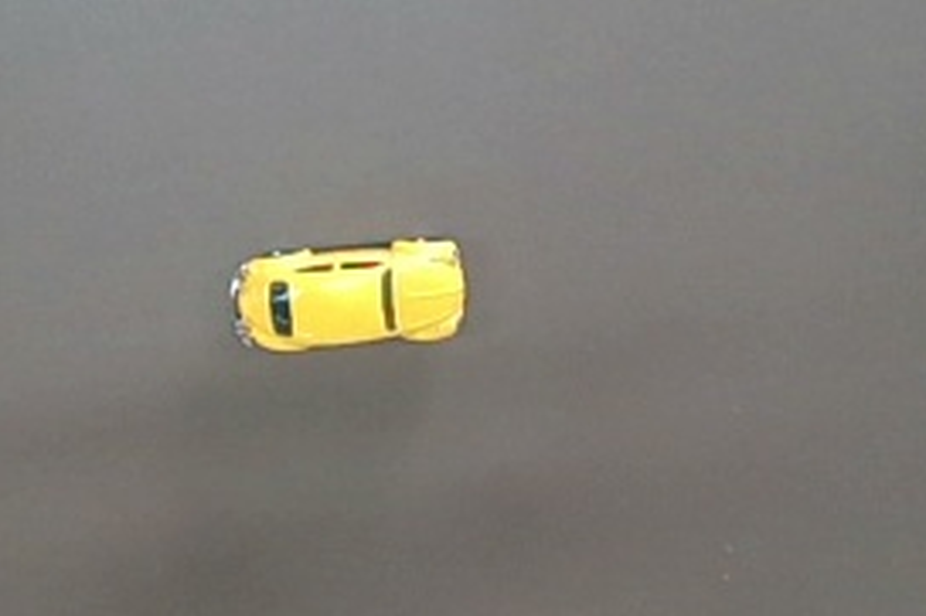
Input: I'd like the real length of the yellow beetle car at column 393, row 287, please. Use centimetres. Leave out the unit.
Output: 10.8
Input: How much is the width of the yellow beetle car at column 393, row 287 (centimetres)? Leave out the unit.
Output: 4.5
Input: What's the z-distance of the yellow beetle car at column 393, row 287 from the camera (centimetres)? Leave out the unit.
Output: 60.5
